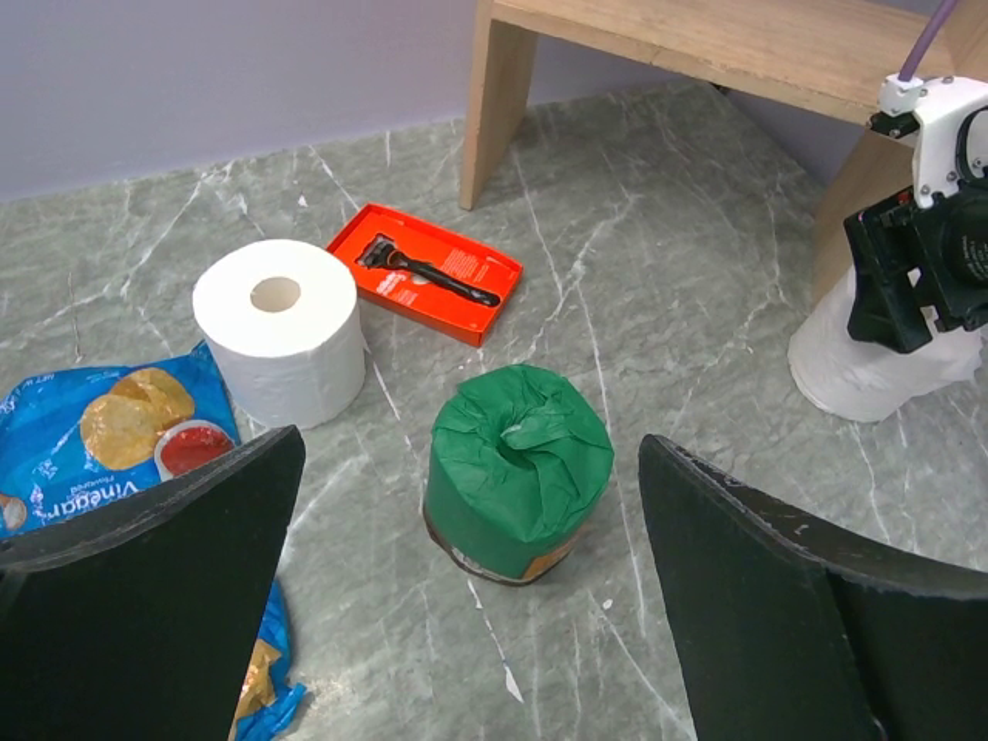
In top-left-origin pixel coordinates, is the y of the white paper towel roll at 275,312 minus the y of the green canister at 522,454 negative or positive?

negative

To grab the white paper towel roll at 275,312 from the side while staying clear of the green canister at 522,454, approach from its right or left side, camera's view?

left

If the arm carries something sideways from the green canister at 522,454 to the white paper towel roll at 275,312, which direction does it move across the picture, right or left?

left

